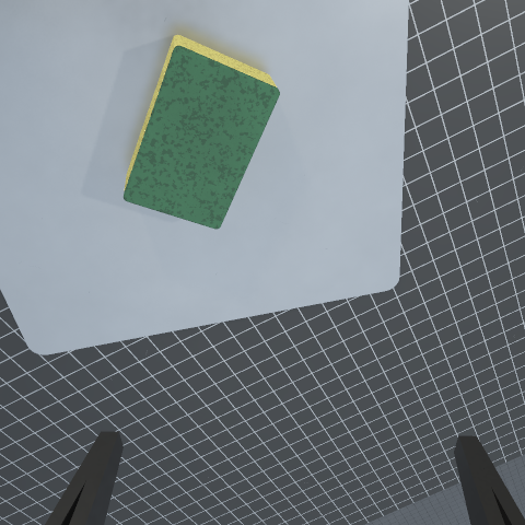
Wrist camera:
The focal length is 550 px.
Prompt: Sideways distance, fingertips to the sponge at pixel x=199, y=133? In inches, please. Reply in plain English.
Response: The lateral offset of the sponge at pixel x=199, y=133 from the gripper fingertips is 2.4 in left.

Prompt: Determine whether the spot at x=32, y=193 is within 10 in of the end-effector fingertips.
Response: no

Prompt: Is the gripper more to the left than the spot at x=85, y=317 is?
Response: no

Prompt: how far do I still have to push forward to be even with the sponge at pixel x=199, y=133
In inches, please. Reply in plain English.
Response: Along where the gripper points, the separation between its tips and the sponge at pixel x=199, y=133 is 10.8 in.

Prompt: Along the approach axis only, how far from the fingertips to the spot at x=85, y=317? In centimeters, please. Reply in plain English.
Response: In the pointing direction, the distance still to close between the jaws and the spot at x=85, y=317 is 28.4 cm.

